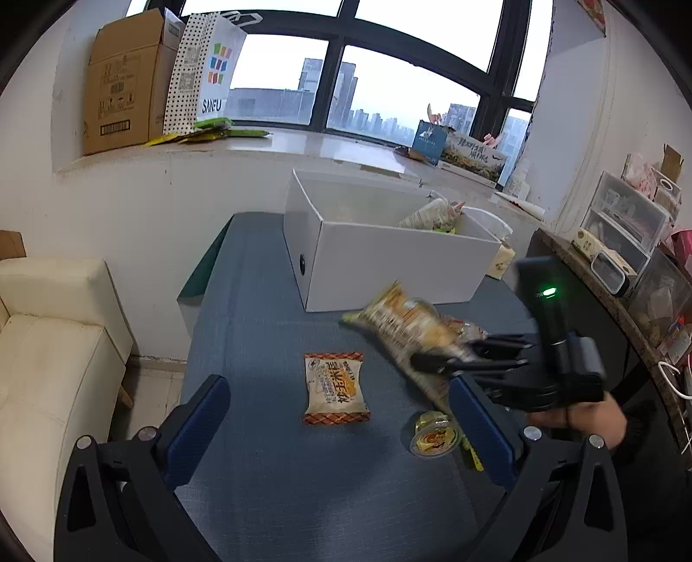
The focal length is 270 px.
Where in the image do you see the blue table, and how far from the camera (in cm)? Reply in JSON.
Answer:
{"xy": [268, 303], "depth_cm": 31.6}

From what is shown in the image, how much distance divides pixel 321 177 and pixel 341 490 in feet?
1.388

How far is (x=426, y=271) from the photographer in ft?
1.085

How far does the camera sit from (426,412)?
0.739 ft

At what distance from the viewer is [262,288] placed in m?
0.335

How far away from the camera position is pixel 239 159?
0.427m

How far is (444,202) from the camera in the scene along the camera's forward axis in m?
0.396

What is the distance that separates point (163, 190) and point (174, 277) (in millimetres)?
226

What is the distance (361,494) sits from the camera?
172mm

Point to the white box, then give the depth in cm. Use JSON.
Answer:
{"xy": [389, 268], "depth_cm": 30.8}

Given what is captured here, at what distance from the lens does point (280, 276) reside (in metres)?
0.362

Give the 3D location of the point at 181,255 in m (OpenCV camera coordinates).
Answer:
(-0.370, -0.101, 0.529)

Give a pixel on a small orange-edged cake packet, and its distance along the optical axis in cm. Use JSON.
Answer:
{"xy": [335, 387], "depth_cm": 22.8}

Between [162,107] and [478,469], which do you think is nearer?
[478,469]

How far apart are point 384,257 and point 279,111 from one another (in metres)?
0.902

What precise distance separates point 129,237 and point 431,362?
656 mm

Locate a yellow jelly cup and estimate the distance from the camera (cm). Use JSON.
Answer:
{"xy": [435, 435], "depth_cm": 20.0}

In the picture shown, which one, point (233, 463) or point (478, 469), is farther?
point (478, 469)

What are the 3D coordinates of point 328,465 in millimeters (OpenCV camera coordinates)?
(-10, 136, 188)

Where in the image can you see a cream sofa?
[52, 337]

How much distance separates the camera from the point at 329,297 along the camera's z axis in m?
0.313
